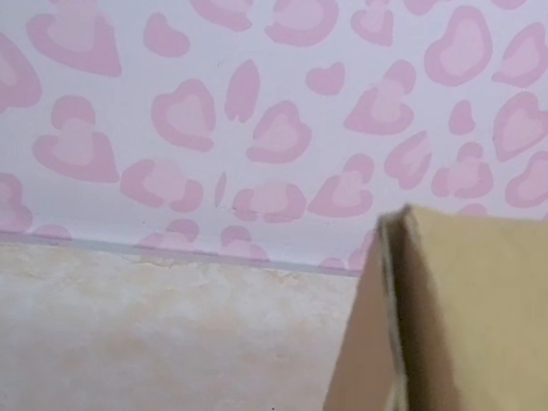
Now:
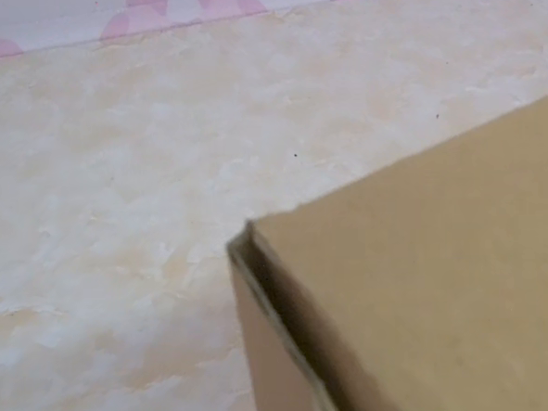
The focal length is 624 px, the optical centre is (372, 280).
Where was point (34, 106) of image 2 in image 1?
[78, 302]
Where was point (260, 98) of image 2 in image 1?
[254, 348]
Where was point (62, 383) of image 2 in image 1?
out of view
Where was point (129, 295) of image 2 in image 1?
out of view
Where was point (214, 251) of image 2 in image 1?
out of view
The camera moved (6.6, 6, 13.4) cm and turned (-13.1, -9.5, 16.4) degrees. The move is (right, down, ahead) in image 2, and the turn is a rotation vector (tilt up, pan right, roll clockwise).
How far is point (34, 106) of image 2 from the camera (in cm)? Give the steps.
In image 1: (78, 302)
Lens distortion: small, but non-square pixels can throw off triangulation
Estimated depth ≈ 41.5 cm
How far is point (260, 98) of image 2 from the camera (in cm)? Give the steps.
In image 1: (254, 348)
Lens distortion: small, but non-square pixels can throw off triangulation
Estimated depth ≈ 42.7 cm
